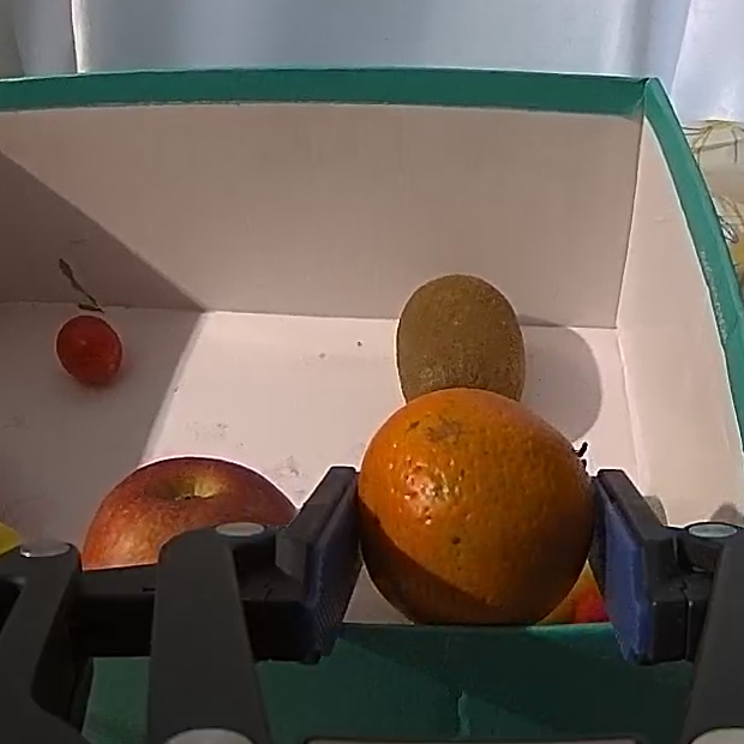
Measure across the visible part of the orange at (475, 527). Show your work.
Actual size ≈ 3.5 cm
Edge pixels: (475, 390), (475, 624)
Size in the image = 624 - 390 = 234 px
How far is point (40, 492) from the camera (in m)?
0.28
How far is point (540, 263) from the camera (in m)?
0.34
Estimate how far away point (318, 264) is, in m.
0.34
